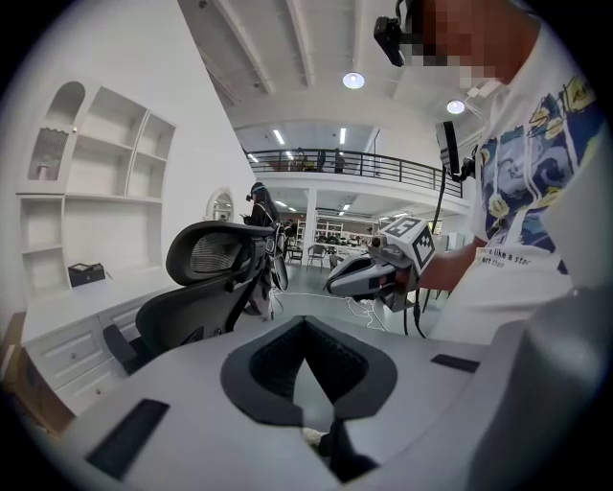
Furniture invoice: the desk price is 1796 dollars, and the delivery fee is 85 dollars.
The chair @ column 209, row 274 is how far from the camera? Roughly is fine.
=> Approximately 0.3 meters
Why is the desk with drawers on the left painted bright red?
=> It is not red; it is white.
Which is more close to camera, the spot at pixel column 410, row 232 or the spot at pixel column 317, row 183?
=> The spot at pixel column 410, row 232
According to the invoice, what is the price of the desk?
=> The price of the desk is 1796 dollars.
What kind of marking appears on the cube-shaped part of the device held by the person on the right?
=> Black-and-white square fiducial-style markers
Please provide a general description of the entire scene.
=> The photo shows a bright, spacious indoor area with white walls, an upper level behind a railing, and several ceiling lights. A white desk with shelving stands on the left beside an office chair, while a person on the right holds a gripper-like device. Parts of the camera's own gripper fill the foreground.
